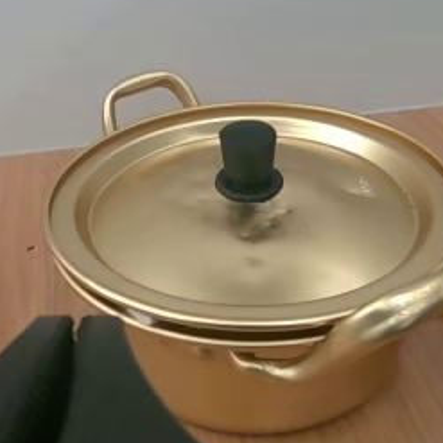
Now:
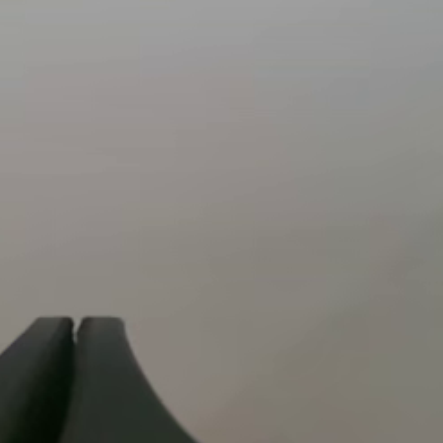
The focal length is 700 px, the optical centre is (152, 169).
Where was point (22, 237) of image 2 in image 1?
out of view
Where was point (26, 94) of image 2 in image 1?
out of view
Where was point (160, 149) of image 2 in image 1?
out of view
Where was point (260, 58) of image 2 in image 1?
out of view
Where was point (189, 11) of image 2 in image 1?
out of view
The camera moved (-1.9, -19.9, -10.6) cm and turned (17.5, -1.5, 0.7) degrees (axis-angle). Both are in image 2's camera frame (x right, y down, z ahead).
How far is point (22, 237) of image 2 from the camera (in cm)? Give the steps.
In image 1: out of view, so can't triangulate
Estimated depth ≈ 50.3 cm
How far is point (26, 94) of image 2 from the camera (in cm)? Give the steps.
In image 1: out of view, so can't triangulate
Estimated depth ≈ 46.9 cm
